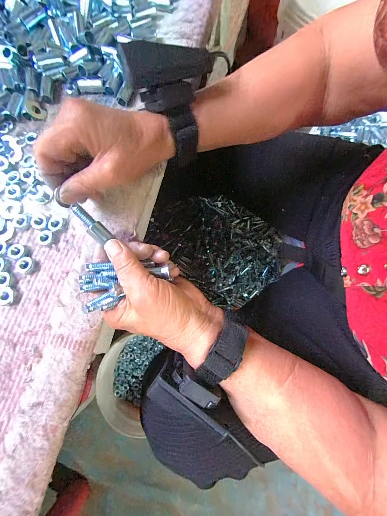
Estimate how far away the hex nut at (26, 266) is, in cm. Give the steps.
Endpoints: (15, 265), (38, 265)
Physical span ≈ 2.3 cm
Span in the image = 38 - 15 = 23 px
Focal length ≈ 210 px
Distance = focal length · physical span / span in the image = 210 · 2.3 / 23 = 21.0 cm
